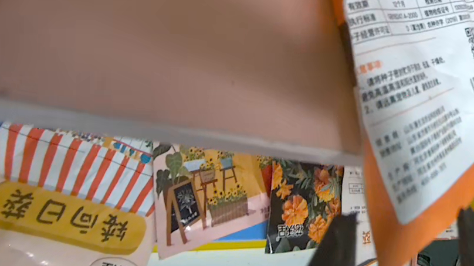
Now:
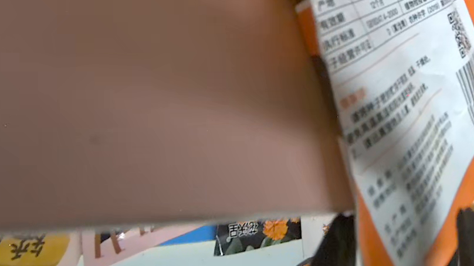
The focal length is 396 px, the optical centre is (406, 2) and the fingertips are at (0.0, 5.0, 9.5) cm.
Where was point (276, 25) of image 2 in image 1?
[313, 0]
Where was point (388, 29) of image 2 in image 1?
[407, 26]
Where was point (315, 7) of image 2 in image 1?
out of view
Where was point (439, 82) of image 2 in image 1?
[452, 82]
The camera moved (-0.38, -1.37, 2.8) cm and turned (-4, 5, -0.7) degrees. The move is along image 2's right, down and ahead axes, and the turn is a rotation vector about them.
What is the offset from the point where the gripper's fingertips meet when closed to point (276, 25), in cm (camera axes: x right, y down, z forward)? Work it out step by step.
Match in image 1: (313, 0)
Lens distortion: small
With the camera's turn undone = (313, 0) rotated by (4, -5, 0.7) degrees = (276, -29)
Shift in y = -29 - 25 = -54 px
Pixels from centre = -29 - 2 = -31 px
Depth = (focal length * move down - pixels from centre * move ahead) / shift = (396 * (-1.37) - (-31) * 2.8) / (-54) = (-542.52 - (-86.8)) / (-54) = -455.72 / (-54) = 8.4 cm
Right of the camera = (x - centre x) * depth / focal length = (276 - 406) * 8.4 / 396 = -2.8 cm
Down from the camera = (y - centre y) * depth / focal length = (25 - 2) * 8.4 / 396 = 0.5 cm
From the fingertips = (right, down, depth) - fingertips = (-2.8, 0.5, 8.4) - (0.0, 5.0, 9.5) = (-2.8, -4.5, -1.1) cm
Between the fingers? no
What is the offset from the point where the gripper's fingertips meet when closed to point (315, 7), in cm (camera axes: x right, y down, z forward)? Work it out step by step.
Match in image 1: out of view, so can't triangulate
Depth: about 8.9 cm
Right of the camera = (x - centre x) * depth / focal length = (315 - 406) * 8.9 / 396 = -2.0 cm
Down from the camera = (y - centre y) * depth / focal length = (7 - 2) * 8.9 / 396 = 0.1 cm
From the fingertips = (right, down, depth) - fingertips = (-2.0, 0.1, 8.9) - (0.0, 5.0, 9.5) = (-2.0, -4.9, -0.6) cm
Between the fingers? no
